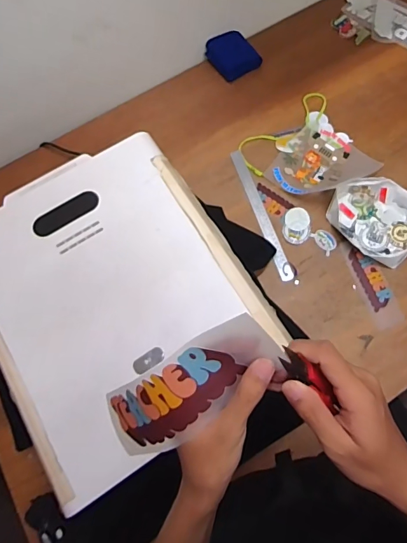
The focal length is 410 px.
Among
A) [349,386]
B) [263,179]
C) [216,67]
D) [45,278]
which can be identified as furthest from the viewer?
[216,67]

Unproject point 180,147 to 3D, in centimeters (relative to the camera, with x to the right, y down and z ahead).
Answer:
(-5.3, -30.3, 98.7)

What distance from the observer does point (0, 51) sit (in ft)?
2.729

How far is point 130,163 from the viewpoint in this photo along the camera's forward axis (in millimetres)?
759

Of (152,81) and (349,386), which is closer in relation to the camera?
(349,386)

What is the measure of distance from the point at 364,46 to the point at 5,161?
964 mm

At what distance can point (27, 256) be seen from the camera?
72.8 cm

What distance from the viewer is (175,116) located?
101.7 cm

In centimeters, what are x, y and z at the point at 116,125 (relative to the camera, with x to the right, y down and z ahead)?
(-21.6, -36.6, 102.5)

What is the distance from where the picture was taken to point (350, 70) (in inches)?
39.22

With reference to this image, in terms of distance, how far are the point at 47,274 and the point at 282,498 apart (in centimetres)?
49.0

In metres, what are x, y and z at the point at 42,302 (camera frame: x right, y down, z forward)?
(-0.258, 0.046, 0.702)

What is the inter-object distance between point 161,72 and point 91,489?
0.919 metres

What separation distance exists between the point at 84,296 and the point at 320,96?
28.72 inches

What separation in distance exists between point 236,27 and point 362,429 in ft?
3.465

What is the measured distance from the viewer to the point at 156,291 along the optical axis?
0.703 metres

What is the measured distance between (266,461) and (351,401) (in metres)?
0.446

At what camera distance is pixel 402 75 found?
974 millimetres

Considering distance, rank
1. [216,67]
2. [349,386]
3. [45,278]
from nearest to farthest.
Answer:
[349,386] → [45,278] → [216,67]

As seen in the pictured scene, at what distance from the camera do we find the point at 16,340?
0.688 metres

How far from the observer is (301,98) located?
3.195 feet

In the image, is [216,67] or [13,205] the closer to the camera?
[13,205]

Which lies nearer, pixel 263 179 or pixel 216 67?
pixel 263 179
